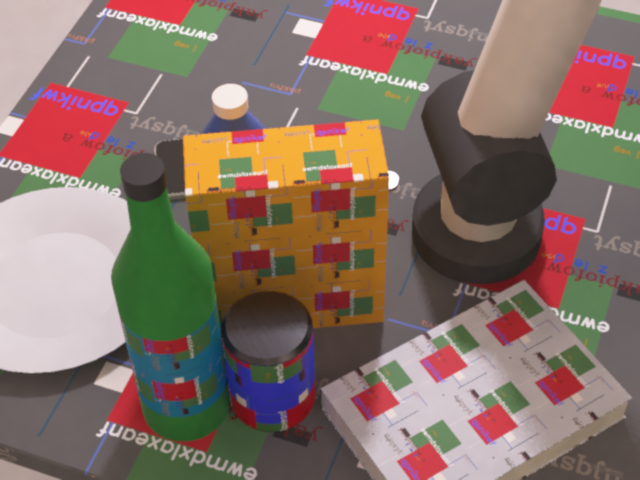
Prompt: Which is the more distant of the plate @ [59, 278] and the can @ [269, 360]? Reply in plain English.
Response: Comparing how far the plate @ [59, 278] and the can @ [269, 360] are from the camera, the farther is the plate.

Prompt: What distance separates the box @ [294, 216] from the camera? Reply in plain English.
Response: Judging by eye, the box @ [294, 216] is 100.1 cm from the camera.

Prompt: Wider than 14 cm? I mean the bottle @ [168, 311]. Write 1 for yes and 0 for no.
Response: 0

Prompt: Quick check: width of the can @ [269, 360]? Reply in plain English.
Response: The can @ [269, 360] measures 7.2 cm across.

